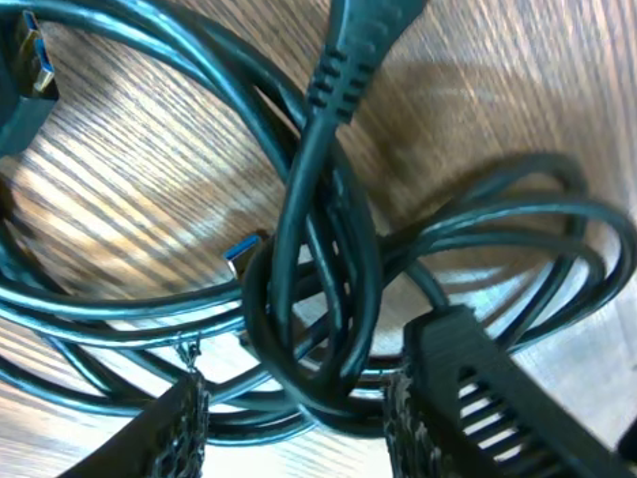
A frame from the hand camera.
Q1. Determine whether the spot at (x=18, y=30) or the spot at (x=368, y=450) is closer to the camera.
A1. The spot at (x=18, y=30).

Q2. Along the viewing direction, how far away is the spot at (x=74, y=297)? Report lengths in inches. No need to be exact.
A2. Roughly 5 in.

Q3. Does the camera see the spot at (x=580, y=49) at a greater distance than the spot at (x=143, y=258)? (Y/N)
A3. N.

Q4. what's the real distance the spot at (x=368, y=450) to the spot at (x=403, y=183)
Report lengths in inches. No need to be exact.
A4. Roughly 8 in.

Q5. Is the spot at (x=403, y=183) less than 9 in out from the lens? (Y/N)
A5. Y.

